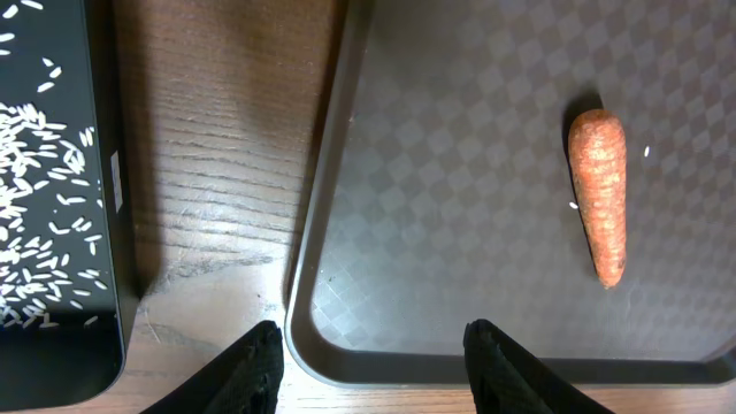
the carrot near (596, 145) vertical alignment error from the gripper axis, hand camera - 1.8 cm up
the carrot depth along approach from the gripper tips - 11.3 cm
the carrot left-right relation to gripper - right
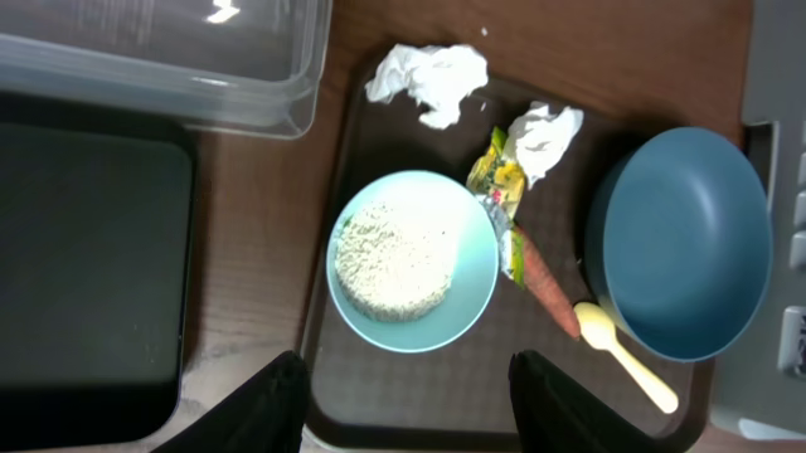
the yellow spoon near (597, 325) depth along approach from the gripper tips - 21.3 cm
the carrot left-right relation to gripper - right
